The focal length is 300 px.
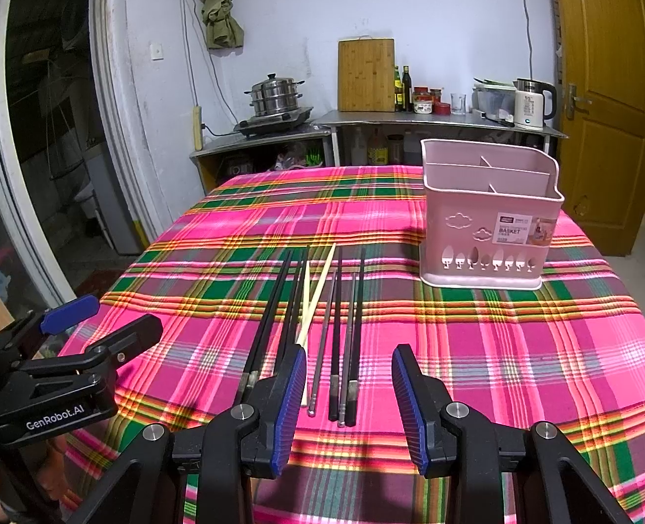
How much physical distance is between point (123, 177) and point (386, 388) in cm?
153.7

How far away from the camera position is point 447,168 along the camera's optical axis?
284 mm

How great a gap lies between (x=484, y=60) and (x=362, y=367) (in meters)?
1.796

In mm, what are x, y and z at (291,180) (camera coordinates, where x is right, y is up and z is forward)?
(-75, 190, 685)

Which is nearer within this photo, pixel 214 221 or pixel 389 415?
pixel 389 415

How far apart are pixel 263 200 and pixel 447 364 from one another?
473mm

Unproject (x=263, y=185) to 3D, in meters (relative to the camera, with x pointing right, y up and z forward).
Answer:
(-0.138, 0.177, 0.679)

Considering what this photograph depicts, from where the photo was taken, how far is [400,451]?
0.174 m

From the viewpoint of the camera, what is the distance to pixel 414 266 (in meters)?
0.347

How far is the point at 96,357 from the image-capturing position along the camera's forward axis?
4.64 inches

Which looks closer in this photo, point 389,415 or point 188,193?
point 389,415

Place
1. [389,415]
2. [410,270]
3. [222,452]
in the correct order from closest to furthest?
[222,452]
[389,415]
[410,270]

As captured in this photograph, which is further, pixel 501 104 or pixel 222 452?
pixel 501 104

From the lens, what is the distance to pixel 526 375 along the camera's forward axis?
200 millimetres

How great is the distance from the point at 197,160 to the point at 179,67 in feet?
1.753

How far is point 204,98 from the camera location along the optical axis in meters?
1.415

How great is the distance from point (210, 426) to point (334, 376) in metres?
0.179

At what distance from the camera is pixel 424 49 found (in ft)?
4.269

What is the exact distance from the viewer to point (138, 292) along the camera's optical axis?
1.265 ft

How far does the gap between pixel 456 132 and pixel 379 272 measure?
1.459m

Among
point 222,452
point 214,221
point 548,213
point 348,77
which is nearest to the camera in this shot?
point 222,452

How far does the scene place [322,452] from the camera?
18.4 cm

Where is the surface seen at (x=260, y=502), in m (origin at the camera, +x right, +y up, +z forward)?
(-0.046, -0.161, 0.155)
